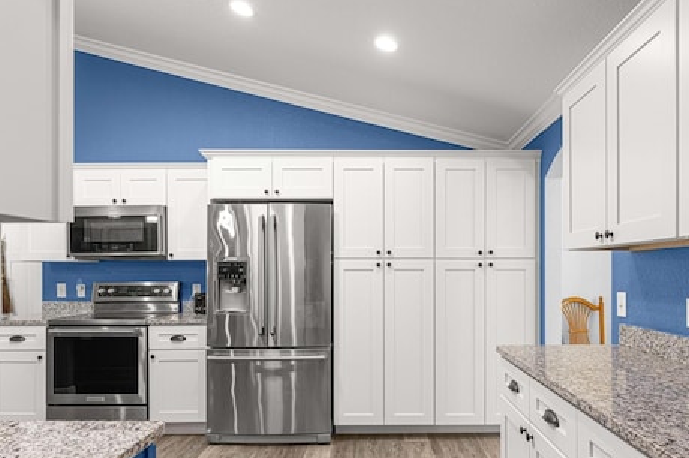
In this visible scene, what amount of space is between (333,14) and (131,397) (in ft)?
10.1

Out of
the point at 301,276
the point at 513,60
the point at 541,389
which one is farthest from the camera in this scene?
the point at 301,276

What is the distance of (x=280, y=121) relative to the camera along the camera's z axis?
14.8ft

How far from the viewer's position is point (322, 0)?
9.37 feet

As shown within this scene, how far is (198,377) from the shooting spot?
3745mm

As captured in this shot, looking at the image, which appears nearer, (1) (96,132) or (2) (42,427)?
(2) (42,427)

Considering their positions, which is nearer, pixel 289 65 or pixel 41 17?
pixel 41 17

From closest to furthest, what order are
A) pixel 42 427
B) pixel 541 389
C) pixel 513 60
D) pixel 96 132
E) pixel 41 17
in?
pixel 41 17
pixel 42 427
pixel 541 389
pixel 513 60
pixel 96 132

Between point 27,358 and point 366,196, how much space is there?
9.50ft

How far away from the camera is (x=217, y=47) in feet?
13.1

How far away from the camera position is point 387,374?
3.63 m

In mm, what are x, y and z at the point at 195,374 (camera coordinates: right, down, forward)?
(-1145, 1136, 3748)

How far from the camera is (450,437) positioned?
356 centimetres

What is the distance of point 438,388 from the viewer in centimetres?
360

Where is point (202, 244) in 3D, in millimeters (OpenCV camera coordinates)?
(-1165, 141, 4104)

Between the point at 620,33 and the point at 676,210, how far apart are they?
0.75m

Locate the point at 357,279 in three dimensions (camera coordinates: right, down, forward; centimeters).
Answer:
(10, 39, 371)

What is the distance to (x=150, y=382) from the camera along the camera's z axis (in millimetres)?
3744

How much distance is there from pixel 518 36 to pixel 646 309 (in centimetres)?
157

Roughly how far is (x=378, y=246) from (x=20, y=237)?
2997 mm

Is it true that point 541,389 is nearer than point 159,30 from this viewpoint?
Yes

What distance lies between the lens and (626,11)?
2280 millimetres

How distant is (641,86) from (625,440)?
1.21 metres
